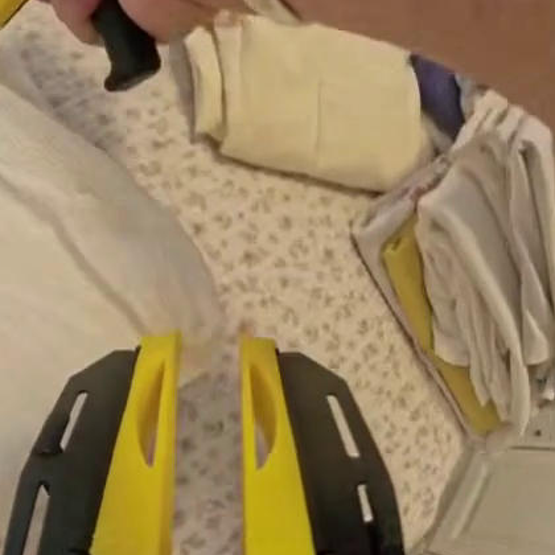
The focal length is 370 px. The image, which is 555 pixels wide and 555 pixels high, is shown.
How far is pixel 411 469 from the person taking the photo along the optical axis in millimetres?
357

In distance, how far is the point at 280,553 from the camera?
56 millimetres

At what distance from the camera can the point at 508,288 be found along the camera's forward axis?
0.30 m

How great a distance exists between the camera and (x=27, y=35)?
0.25m

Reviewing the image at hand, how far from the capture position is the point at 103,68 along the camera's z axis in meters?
0.28

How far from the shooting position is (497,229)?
0.29 m
